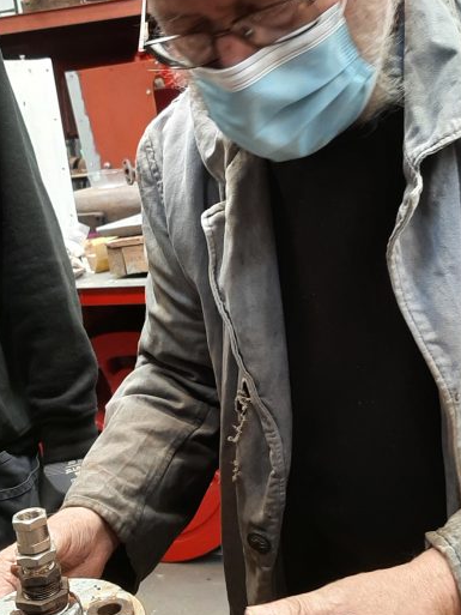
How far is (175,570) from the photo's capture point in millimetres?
3046

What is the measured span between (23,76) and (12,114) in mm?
1656

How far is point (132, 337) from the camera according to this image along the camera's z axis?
3.01 m

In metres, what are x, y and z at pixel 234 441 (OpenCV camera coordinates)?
(0.00, 0.16, 1.09)

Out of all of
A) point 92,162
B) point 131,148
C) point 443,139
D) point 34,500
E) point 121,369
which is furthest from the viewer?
point 92,162

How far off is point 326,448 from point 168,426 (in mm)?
208

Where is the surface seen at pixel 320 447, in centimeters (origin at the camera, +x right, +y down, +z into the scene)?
(11, 17, 108)

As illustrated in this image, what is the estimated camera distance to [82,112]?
487cm

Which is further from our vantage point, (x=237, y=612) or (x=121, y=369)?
(x=121, y=369)

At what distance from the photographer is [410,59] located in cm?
89

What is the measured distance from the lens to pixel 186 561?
307 cm

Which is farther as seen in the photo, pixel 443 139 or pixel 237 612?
pixel 237 612

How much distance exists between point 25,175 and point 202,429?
586mm

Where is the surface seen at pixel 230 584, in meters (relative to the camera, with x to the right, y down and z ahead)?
(0.00, 0.38, 1.21)

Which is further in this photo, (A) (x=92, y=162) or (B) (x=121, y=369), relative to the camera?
(A) (x=92, y=162)

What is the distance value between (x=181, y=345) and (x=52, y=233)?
444mm

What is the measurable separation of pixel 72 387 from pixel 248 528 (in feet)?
1.77

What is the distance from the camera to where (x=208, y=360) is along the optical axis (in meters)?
1.20

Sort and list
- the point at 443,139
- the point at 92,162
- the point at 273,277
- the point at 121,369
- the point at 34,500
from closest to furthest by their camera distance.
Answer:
the point at 443,139 → the point at 273,277 → the point at 34,500 → the point at 121,369 → the point at 92,162

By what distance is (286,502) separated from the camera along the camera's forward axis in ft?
3.73

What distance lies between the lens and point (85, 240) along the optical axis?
2.99 m

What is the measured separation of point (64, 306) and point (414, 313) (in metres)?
0.79

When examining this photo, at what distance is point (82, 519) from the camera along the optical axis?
3.34 feet
